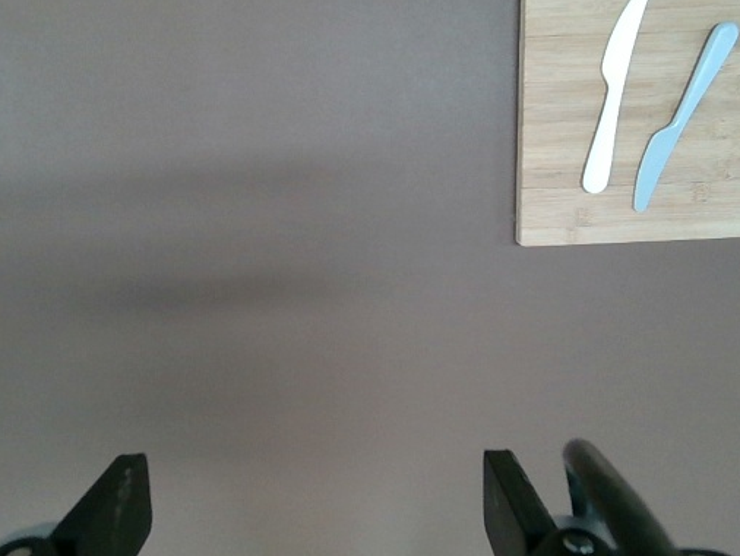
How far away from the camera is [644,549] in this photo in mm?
104

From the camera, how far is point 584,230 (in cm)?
53.0

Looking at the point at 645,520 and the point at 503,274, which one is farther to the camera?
the point at 503,274

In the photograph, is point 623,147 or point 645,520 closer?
point 645,520

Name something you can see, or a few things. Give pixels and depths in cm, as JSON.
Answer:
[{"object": "wooden cutting board", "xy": [555, 106], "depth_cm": 49.5}]

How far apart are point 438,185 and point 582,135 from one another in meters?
0.14

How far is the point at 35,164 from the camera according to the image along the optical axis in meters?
0.51

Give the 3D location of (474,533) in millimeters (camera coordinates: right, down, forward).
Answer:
(114, 278, 630)

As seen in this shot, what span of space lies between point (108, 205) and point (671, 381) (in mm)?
581

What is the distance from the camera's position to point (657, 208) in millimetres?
526

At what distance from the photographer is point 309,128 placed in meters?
0.50

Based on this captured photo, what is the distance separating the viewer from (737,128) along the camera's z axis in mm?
507

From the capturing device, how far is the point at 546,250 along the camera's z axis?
54.3 centimetres

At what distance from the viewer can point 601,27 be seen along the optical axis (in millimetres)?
478

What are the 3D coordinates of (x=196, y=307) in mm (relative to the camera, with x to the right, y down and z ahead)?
(-169, 29, 549)

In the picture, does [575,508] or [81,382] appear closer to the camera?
[575,508]

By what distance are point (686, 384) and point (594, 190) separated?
0.23 m

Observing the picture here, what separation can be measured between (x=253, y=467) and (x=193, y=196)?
0.949 feet
